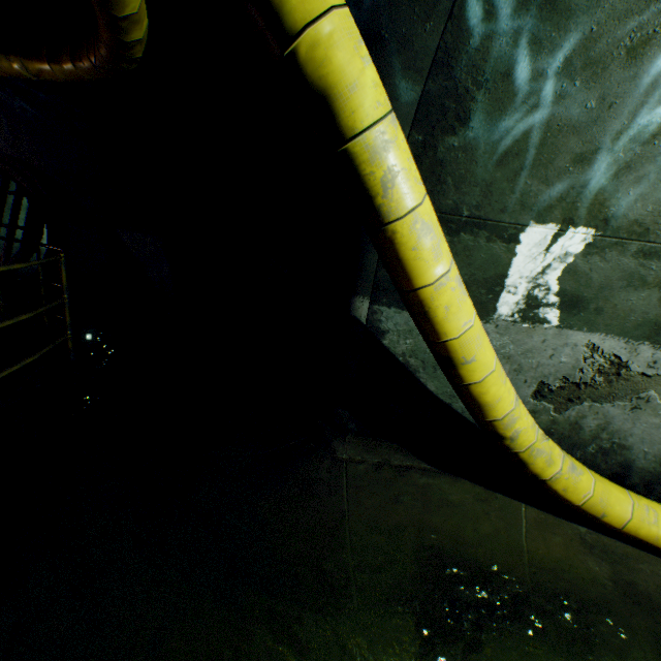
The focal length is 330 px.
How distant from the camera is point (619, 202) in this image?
2820mm

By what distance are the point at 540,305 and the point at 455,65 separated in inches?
89.1

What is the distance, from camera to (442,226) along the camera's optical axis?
3.11 m

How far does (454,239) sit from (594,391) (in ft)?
7.18

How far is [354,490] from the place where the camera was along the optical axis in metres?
3.55

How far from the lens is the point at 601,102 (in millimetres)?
2383

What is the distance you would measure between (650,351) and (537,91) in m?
2.61

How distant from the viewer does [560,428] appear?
362 centimetres

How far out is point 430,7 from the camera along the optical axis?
2045 mm

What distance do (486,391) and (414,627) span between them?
1.99m

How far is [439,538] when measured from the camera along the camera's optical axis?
3.28 m

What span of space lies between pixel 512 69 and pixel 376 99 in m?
1.38

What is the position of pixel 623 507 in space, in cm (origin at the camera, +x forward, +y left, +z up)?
(314, -278, -168)

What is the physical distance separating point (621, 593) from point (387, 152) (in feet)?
13.9

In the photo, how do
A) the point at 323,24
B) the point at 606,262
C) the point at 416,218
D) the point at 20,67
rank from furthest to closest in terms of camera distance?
the point at 20,67 → the point at 606,262 → the point at 416,218 → the point at 323,24

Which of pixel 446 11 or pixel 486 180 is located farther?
pixel 486 180

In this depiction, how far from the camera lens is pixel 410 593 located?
2793mm

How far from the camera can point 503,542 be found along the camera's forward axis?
10.9 feet

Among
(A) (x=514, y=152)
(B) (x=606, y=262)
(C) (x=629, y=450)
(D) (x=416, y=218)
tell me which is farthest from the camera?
(C) (x=629, y=450)

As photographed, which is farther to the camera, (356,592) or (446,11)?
(356,592)

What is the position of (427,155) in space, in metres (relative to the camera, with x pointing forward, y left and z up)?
(2.76, -0.81, 1.46)

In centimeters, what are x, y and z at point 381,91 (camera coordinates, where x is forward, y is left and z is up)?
(171, -27, 124)

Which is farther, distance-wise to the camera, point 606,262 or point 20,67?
point 20,67
